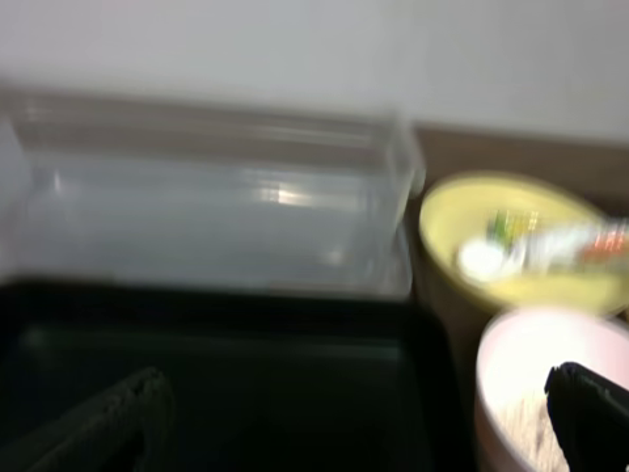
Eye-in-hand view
* **the yellow plate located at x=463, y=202 or the black tray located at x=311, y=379 closer to end-of-arm tool:** the black tray
